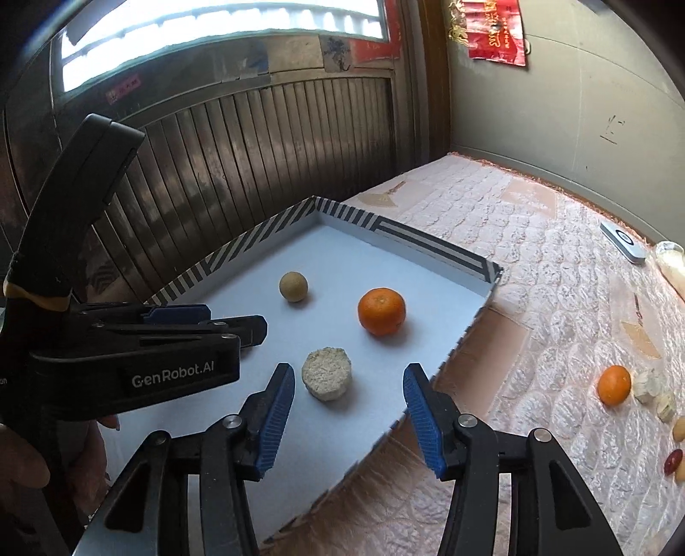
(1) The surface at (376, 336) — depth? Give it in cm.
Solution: Approximately 19.1 centimeters.
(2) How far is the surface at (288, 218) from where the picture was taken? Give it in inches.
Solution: Approximately 11.0 inches.
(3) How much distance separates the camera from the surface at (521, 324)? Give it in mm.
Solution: Approximately 180 millimeters.
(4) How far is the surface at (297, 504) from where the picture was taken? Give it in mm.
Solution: Approximately 115 millimeters.
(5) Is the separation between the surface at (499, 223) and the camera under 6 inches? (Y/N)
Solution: N.
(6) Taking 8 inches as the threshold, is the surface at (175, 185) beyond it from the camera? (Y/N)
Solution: Y.
